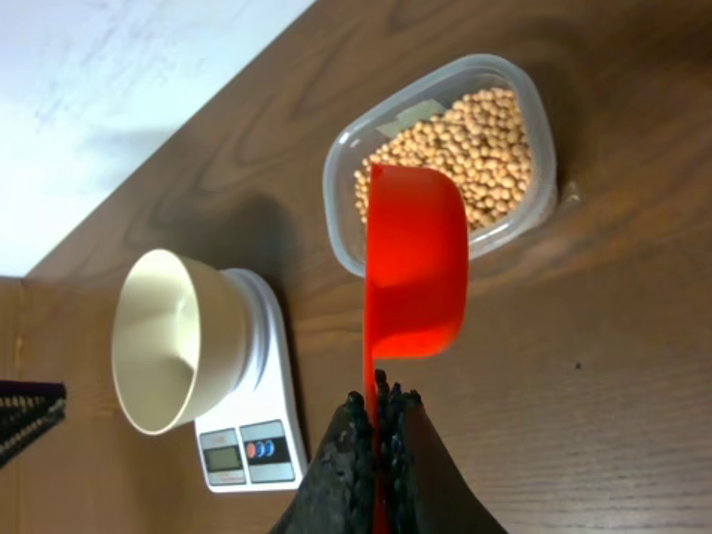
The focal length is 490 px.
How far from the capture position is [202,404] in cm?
41.7

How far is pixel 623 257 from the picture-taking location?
286 mm

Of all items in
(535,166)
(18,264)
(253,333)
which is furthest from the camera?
(18,264)

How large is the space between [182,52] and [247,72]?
7.2 cm

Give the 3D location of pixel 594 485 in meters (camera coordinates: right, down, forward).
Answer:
(0.142, 0.130, 0.284)

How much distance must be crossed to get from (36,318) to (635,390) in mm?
1083

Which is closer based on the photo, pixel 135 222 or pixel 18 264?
pixel 135 222

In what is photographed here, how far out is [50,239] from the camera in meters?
0.925

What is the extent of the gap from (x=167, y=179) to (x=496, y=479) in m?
0.565

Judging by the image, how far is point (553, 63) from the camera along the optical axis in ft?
1.069

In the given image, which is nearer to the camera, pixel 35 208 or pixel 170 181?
pixel 170 181

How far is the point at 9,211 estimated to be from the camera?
31.44 inches

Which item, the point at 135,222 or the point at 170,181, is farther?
the point at 135,222

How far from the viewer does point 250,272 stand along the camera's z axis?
0.504m

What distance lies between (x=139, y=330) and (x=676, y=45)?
51.3cm

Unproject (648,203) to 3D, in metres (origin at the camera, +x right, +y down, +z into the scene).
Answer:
(0.172, -0.037, 0.279)

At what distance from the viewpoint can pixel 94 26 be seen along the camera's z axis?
48.8 cm

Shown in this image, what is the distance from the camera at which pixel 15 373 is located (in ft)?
3.392

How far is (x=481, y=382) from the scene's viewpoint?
1.111 ft

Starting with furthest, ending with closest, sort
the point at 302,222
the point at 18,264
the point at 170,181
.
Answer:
the point at 18,264 > the point at 170,181 > the point at 302,222

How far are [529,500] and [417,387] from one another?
10.8 centimetres

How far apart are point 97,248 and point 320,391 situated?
1.858 feet

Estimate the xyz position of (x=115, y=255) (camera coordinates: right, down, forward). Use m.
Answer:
(-0.376, -0.018, 0.764)
